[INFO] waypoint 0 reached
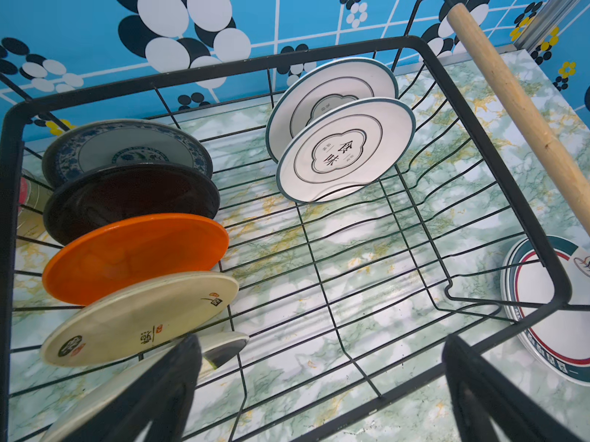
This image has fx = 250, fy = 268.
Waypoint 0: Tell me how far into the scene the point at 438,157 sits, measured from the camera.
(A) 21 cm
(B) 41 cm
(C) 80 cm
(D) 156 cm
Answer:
(B)
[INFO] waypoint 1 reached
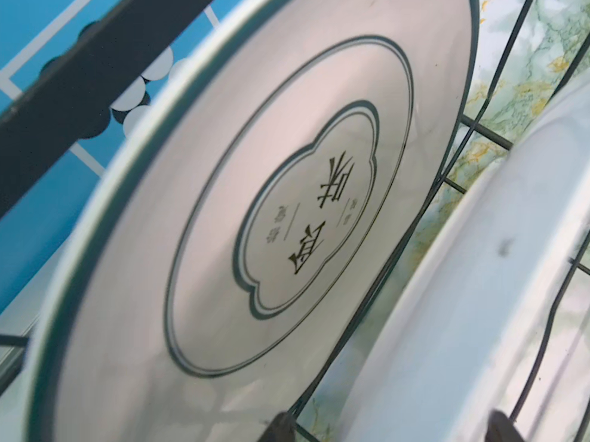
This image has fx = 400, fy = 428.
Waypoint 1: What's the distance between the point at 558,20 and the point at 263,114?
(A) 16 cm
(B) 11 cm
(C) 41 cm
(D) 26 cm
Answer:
(D)
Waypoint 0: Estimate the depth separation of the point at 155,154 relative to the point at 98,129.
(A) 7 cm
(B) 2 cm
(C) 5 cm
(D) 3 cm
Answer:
(C)
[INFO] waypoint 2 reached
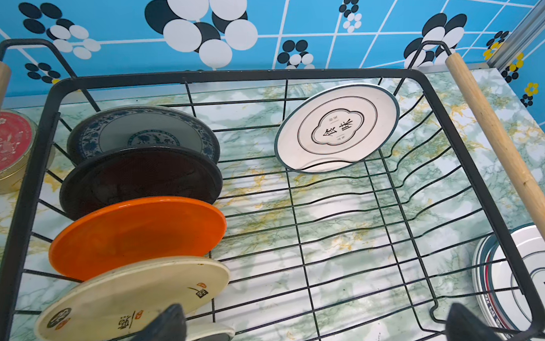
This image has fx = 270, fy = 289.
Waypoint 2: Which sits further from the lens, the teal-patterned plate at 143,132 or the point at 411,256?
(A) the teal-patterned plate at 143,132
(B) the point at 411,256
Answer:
(B)
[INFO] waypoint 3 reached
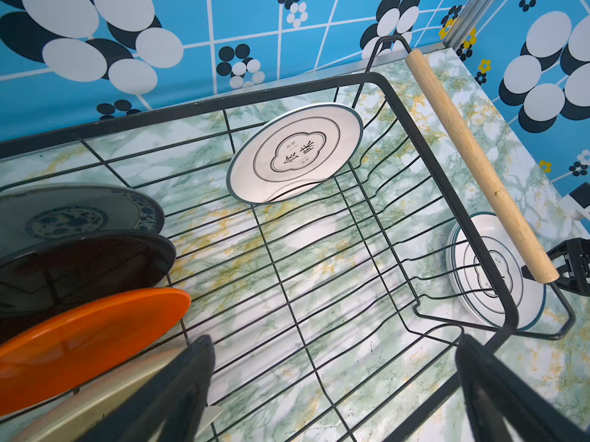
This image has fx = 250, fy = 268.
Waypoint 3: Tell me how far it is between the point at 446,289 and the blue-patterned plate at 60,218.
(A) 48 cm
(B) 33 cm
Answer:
(A)
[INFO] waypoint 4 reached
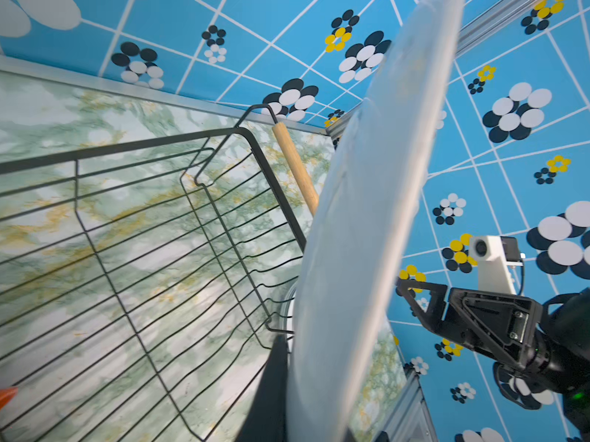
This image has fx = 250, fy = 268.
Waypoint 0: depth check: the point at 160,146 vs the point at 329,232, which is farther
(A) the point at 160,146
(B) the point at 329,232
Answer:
(B)
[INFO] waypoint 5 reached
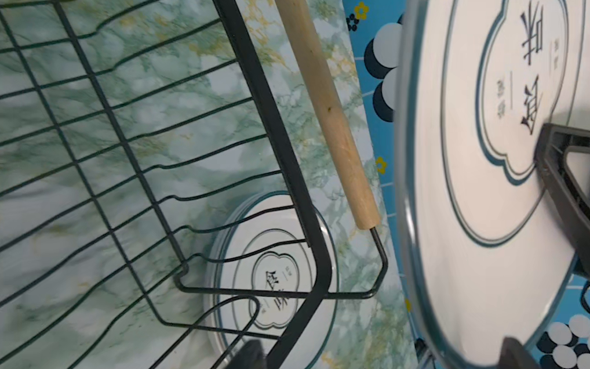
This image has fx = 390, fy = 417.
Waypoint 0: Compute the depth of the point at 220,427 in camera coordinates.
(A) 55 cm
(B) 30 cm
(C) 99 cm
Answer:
(B)
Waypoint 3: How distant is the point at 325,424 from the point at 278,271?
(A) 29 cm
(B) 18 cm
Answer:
(B)
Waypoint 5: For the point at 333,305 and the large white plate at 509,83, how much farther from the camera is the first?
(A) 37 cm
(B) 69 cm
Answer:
(A)
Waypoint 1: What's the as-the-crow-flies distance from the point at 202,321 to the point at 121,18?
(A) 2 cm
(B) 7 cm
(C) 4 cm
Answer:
(B)
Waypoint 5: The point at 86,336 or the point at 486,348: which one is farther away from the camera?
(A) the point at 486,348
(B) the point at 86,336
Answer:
(B)
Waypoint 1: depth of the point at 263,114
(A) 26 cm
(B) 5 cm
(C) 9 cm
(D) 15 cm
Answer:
(C)
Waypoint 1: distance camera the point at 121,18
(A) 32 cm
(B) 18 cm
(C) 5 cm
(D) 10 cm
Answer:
(D)
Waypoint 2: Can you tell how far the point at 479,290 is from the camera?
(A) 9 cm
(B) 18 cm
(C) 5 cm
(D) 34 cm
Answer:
(D)
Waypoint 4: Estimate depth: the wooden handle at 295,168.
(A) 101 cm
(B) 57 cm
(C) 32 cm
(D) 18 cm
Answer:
(C)
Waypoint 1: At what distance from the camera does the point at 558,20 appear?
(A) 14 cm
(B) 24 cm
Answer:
(B)
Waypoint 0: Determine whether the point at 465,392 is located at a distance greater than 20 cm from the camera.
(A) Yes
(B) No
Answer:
(B)
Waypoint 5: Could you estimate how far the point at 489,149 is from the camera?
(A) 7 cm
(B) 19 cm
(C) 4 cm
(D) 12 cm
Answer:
(D)
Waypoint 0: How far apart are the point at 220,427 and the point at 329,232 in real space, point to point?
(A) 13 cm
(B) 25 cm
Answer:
(B)
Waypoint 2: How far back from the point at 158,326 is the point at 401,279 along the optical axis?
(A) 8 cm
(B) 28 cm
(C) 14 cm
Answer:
(B)
